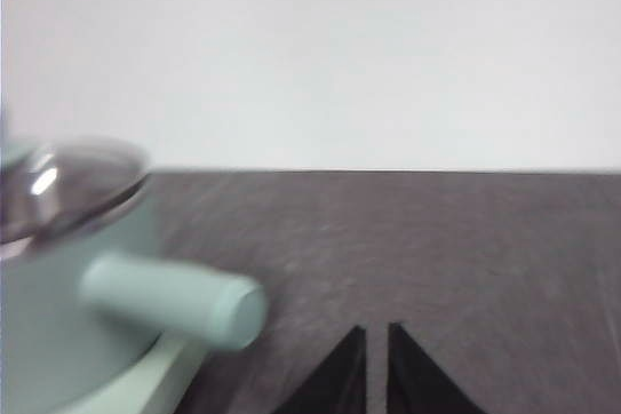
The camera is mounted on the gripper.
What's the horizontal offset of the pot at <50, 302> from the tool tip in this view?
Options: 14.8cm left | 14.8cm right
14.8cm left
After going 7cm forward, am I still short of the pot at <50, 302>?
Options: No | Yes
Yes
